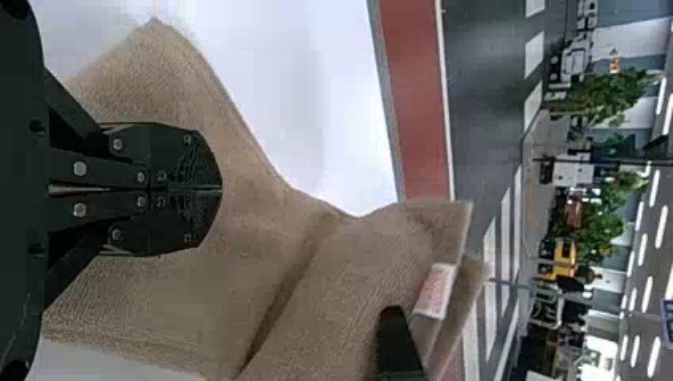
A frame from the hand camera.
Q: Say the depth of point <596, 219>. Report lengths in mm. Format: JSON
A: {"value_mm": 9455}
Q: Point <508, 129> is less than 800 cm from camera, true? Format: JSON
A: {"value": true}
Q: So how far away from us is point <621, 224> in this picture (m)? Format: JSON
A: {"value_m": 9.219}
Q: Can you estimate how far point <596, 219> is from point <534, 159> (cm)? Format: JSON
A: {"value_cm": 472.9}
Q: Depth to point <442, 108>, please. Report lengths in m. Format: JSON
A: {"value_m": 2.854}
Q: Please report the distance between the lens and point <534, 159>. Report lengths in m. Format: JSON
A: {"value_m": 6.529}
